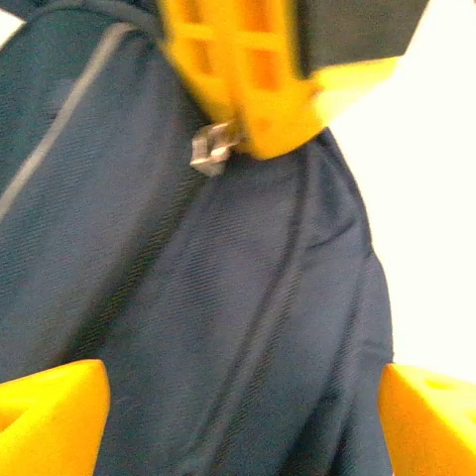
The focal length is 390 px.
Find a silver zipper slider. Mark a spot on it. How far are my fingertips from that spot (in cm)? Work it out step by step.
Where the fingertips would meet: at (243, 383), depth: about 9.4 cm
Silver zipper slider: at (212, 143), depth: about 10.6 cm
Ahead = object depth - fingertip depth = 10.6 - 9.4 = 1.2 cm
Right of the fingertips: about -0.8 cm
Down from the fingertips: about -6.1 cm
Straight-line distance = sqrt(ahead^2 + right^2 + down^2) = sqrt(1.2^2 + (-0.8)^2 + (-6.1)^2) = 6.3 cm
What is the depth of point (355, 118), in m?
0.250
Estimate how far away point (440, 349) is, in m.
0.202
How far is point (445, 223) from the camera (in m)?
0.223
